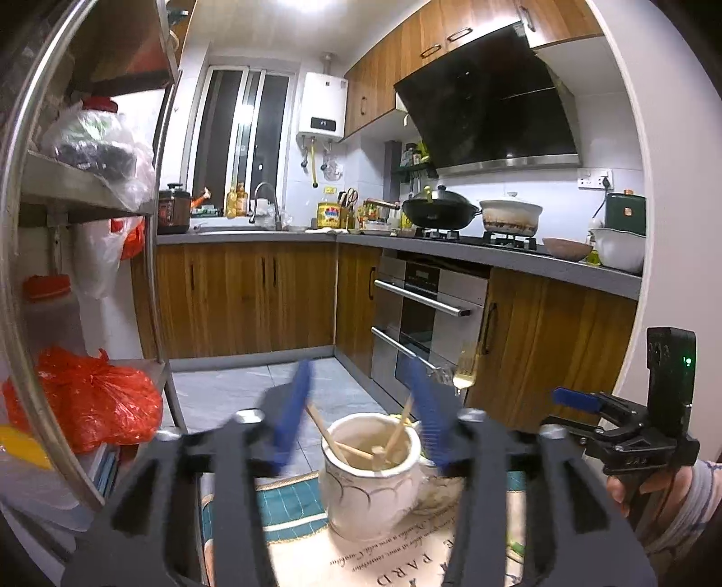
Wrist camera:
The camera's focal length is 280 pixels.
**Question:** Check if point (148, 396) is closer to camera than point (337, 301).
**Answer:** Yes

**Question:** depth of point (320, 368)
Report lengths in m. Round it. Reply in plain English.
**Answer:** The camera sees point (320, 368) at a depth of 1.6 m.

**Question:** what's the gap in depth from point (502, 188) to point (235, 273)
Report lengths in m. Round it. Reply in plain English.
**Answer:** With point (502, 188) set to zero depth, point (235, 273) sits at 0.2 m.

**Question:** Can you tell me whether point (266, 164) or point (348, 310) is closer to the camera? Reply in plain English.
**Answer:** In the comparison between point (266, 164) and point (348, 310), the closer to the camera is point (348, 310).

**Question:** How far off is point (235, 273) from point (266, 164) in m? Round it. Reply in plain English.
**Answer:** Point (266, 164) and point (235, 273) are 1.0 m apart.

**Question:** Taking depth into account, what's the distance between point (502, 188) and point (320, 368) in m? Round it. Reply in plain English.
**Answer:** The straight-line distance between point (502, 188) and point (320, 368) is 1.4 m.

